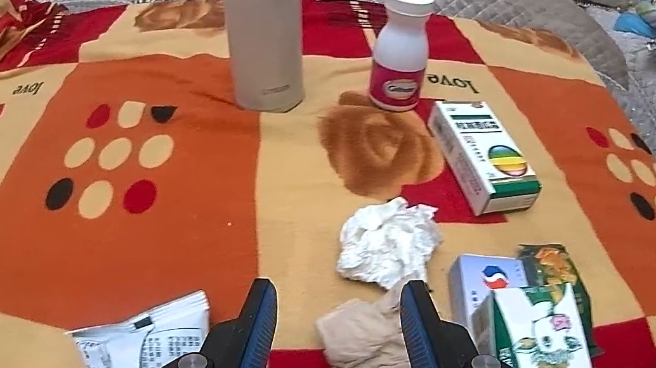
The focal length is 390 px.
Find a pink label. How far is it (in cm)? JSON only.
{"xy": [396, 85], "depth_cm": 33.1}
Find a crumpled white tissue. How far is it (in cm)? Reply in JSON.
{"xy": [387, 244], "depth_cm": 22.4}
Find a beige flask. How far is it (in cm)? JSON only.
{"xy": [261, 13], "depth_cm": 26.7}
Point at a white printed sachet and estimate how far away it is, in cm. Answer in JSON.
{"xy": [146, 342], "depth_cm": 16.7}
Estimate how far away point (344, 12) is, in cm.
49.6
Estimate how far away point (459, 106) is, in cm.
31.4
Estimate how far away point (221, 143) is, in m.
0.310
